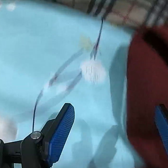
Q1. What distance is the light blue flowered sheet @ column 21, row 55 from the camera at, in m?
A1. 0.157 m.

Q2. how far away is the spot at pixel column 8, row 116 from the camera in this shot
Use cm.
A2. 13.8 cm.

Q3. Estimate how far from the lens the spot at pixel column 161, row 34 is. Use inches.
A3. 5.7 in.

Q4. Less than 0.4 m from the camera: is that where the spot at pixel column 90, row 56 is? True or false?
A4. True.

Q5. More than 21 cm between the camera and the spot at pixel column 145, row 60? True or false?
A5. False.

